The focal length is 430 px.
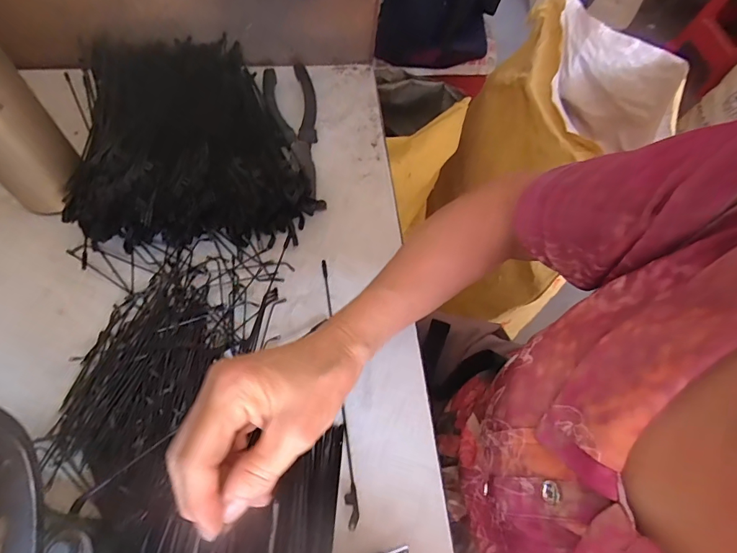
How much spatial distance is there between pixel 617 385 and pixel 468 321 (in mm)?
355

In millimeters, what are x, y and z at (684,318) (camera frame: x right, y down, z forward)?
(150, 20, 206)

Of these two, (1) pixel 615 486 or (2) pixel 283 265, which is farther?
(2) pixel 283 265

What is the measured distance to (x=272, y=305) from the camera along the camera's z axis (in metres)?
0.363

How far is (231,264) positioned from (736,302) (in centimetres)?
33.7

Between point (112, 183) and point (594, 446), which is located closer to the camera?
point (594, 446)

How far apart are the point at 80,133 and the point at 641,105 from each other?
0.848m

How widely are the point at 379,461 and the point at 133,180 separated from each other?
0.289m

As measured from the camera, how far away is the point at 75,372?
0.326 meters

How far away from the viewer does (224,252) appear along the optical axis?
381 millimetres

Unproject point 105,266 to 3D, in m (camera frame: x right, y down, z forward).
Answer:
(-0.224, -0.008, 0.369)

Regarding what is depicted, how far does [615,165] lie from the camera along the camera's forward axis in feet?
0.895

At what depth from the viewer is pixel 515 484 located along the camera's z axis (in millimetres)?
268

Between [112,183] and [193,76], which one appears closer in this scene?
[112,183]

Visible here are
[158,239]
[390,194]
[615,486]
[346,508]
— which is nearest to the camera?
[615,486]

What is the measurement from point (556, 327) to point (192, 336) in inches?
10.50

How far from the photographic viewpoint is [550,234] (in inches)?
12.19

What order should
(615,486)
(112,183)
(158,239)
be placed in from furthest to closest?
(158,239), (112,183), (615,486)

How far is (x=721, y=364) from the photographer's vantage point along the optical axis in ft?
0.593

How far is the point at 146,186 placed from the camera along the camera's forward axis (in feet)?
1.148

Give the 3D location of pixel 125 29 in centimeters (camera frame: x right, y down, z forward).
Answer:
(-25.1, -25.5, 44.7)

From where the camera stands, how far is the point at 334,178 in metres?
0.427

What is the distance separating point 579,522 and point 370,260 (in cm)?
24.0
